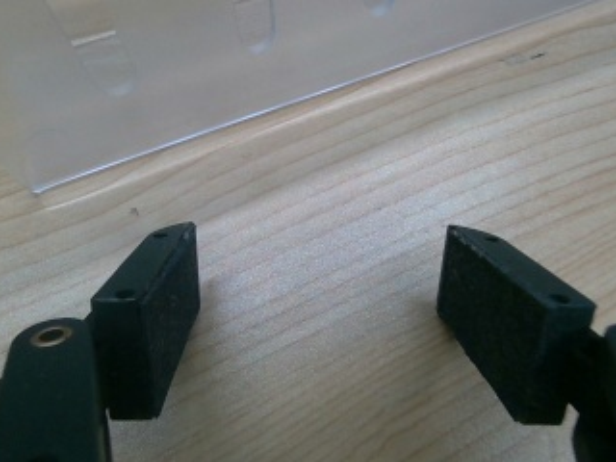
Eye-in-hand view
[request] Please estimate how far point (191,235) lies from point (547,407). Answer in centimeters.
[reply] The distance is about 8.7 cm.
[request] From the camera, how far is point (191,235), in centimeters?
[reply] Estimated at 11.0 cm.
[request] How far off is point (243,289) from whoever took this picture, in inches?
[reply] Estimated at 5.9 in.
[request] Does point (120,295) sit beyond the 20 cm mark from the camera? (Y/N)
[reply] N.
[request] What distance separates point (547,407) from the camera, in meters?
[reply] It's 0.081 m away.
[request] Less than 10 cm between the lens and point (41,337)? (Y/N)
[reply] Y.
